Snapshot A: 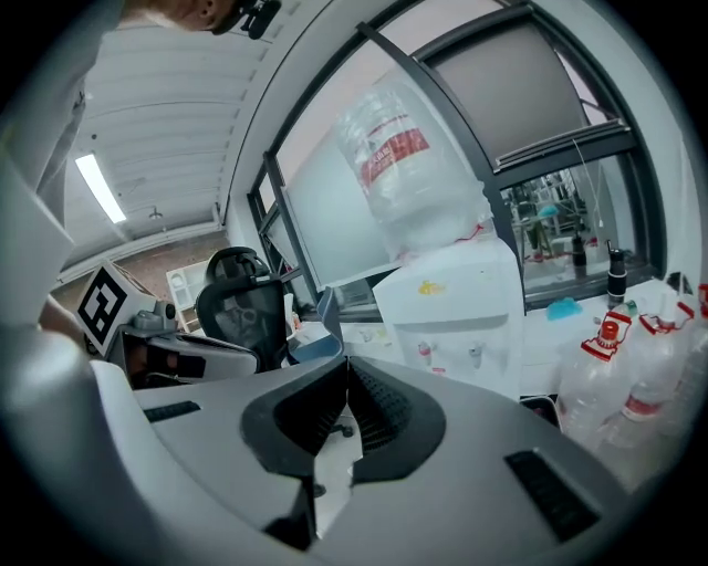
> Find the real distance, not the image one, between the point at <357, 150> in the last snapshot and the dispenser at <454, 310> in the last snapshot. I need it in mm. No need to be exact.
about 410 mm
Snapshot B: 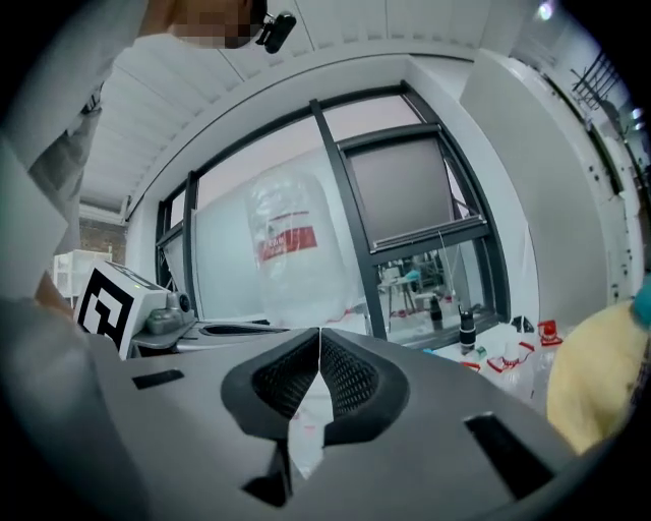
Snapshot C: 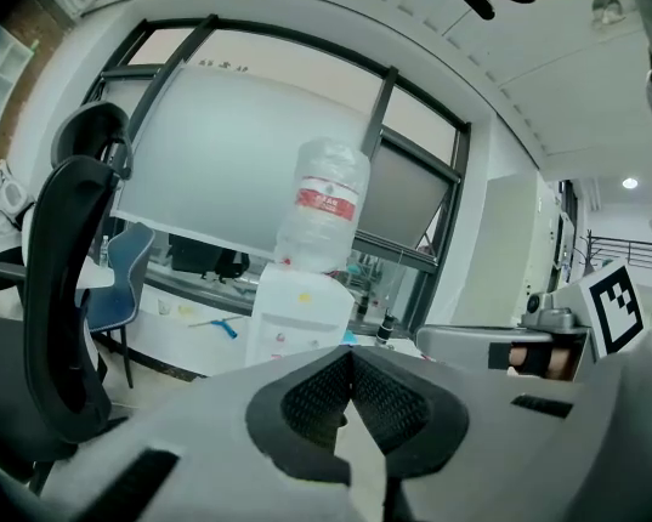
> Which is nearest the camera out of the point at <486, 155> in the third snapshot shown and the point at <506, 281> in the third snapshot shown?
the point at <506, 281> in the third snapshot shown
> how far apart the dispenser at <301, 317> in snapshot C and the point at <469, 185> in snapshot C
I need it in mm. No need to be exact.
about 1656 mm
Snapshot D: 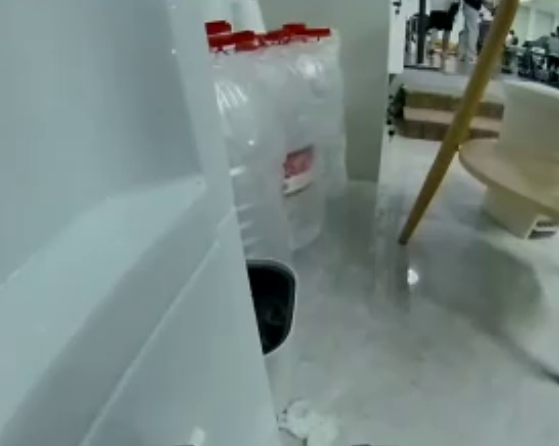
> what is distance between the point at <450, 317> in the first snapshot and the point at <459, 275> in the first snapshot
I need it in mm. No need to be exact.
about 85 mm
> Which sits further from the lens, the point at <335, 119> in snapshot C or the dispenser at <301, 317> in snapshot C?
the point at <335, 119> in snapshot C
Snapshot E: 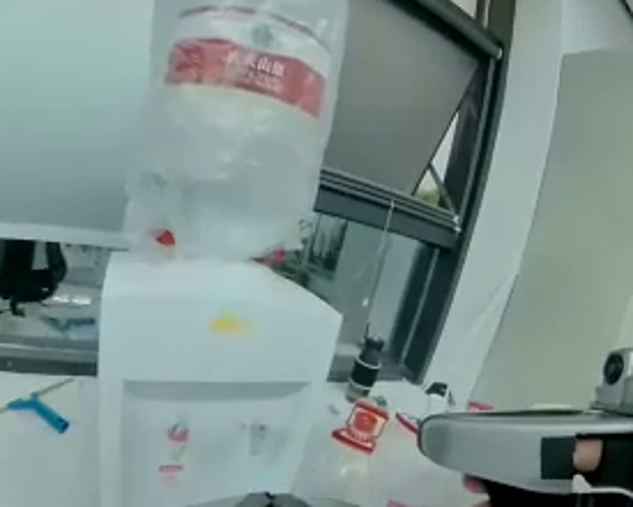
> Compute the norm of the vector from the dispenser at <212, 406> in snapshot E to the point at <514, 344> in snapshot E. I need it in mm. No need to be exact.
about 1140 mm
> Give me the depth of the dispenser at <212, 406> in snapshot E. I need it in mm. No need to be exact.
about 412 mm
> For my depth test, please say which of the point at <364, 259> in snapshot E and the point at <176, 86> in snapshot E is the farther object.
the point at <364, 259> in snapshot E
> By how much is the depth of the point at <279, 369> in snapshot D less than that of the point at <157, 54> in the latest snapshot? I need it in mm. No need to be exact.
51 mm
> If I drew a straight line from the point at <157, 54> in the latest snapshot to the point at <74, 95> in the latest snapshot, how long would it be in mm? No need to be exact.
about 636 mm
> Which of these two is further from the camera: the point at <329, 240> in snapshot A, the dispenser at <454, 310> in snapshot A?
the point at <329, 240> in snapshot A
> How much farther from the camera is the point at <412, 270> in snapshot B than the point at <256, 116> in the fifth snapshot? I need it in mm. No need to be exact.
627 mm
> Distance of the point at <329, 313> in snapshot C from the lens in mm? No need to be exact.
about 555 mm
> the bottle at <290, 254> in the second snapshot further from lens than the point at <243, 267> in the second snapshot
no
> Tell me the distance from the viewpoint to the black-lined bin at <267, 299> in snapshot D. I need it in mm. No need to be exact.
about 426 mm
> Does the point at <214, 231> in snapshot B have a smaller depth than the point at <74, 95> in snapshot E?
no
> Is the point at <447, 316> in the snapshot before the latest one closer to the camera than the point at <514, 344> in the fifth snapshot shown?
yes
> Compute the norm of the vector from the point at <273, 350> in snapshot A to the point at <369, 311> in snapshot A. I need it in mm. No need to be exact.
about 991 mm
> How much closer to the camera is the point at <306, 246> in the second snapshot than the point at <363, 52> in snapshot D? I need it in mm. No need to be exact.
549 mm
